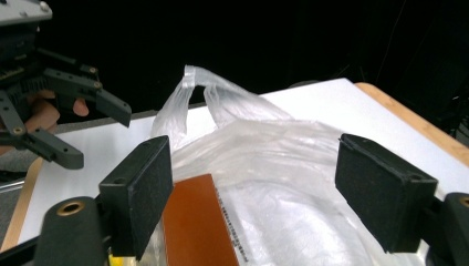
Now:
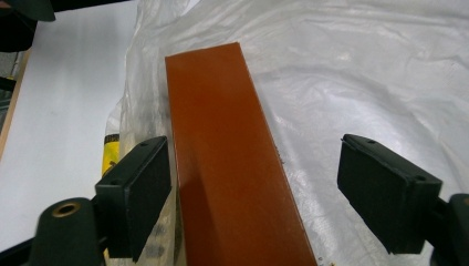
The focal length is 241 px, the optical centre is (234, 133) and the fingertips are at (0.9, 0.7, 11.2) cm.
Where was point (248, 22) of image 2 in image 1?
[218, 157]
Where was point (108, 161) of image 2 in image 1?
out of view
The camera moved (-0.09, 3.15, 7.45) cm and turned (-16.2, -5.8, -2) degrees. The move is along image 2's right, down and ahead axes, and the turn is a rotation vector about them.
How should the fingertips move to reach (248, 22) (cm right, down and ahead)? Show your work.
Match in image 1: (218, 157)
Lens distortion: small
Without the rotation = (218, 157) rotated by (16.2, 5.8, 2) degrees = (243, 88)
Shift in y = 88 - 22 = 66 px
Pixels from centre = 88 - 133 = -45 px
Depth = (focal length * move down - pixels from centre * move ahead) / shift = (241 * 3.15 - (-45) * 7.45) / 66 = (759.15 - (-335.25)) / 66 = 1094.4 / 66 = 16.6 cm
Right of the camera = (x - centre x) * depth / focal length = (248 - 234) * 16.6 / 241 = 1.0 cm
Down from the camera = (y - centre y) * depth / focal length = (22 - 133) * 16.6 / 241 = -7.6 cm
Offset = (right, down, depth) - fingertips = (1.0, -7.6, 16.6) - (0.9, 0.7, 11.2) = (0.1, -8.3, 5.4) cm
Would closing now pinch that exact spot? no
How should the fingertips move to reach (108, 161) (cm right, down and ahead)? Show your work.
Match in image 1: out of view, so can't triangulate
Depth by eye ≈ 14.8 cm
Right of the camera = (x - centre x) * depth / focal length = (108 - 234) * 14.8 / 241 = -7.7 cm
Down from the camera = (y - centre y) * depth / focal length = (161 - 133) * 14.8 / 241 = 1.7 cm
Offset = (right, down, depth) - fingertips = (-7.7, 1.7, 14.8) - (0.9, 0.7, 11.2) = (-8.6, 1.0, 3.6) cm
Would closing now pinch that exact spot? no
